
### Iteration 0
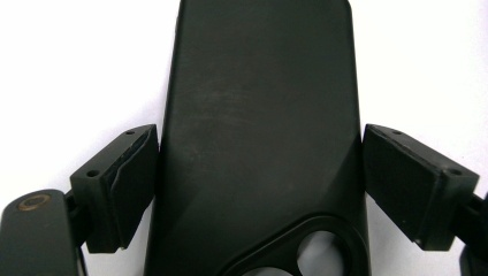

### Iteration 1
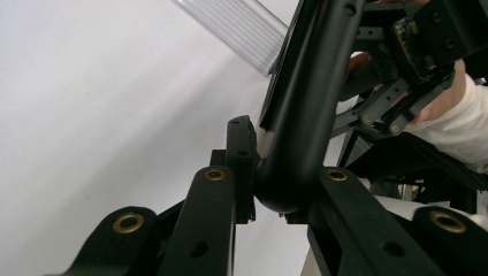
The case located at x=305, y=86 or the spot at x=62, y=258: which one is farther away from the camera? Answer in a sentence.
My answer is the spot at x=62, y=258.
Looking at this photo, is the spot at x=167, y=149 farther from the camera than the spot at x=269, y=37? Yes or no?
no
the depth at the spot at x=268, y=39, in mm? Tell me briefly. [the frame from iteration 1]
Maybe 354 mm.
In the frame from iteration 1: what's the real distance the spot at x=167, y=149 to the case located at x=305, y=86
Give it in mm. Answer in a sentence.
That's roughly 182 mm.

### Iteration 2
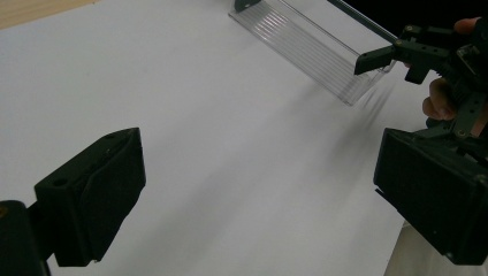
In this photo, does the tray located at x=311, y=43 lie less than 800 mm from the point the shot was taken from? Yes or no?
yes
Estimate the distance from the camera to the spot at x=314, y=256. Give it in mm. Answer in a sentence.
I'd say 249 mm.
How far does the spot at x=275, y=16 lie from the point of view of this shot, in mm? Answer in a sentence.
The camera is 446 mm from the spot at x=275, y=16.
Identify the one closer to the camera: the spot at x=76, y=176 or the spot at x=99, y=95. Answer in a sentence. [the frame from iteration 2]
The spot at x=76, y=176 is nearer the lens.
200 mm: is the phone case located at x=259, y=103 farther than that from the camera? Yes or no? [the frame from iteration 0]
no
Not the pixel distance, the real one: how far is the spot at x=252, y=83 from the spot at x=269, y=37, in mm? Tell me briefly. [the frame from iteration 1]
About 93 mm.
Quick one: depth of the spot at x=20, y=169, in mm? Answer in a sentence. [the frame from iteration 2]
The spot at x=20, y=169 sits about 222 mm away.
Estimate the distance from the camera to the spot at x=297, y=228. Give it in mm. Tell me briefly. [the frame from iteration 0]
Depth: 81 mm.
